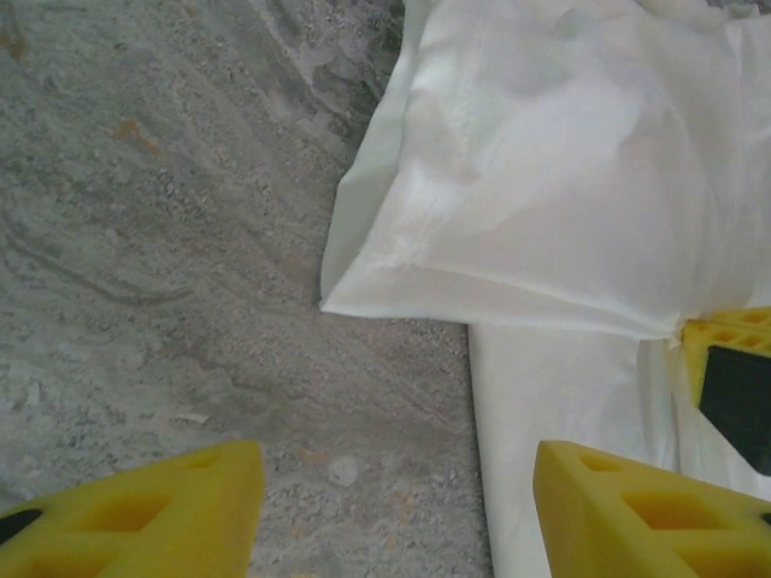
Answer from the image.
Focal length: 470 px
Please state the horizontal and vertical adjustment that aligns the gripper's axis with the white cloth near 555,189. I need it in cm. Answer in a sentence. The in-plane displacement from the gripper axis to the white cloth near 555,189 amounts to 6.3 cm to the right and 2.7 cm up.
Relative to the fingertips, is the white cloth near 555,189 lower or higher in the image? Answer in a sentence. The white cloth near 555,189 is higher in the image.
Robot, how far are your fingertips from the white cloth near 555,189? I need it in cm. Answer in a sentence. The Euclidean distance from the gripper fingertips to the white cloth near 555,189 is 13.7 cm.
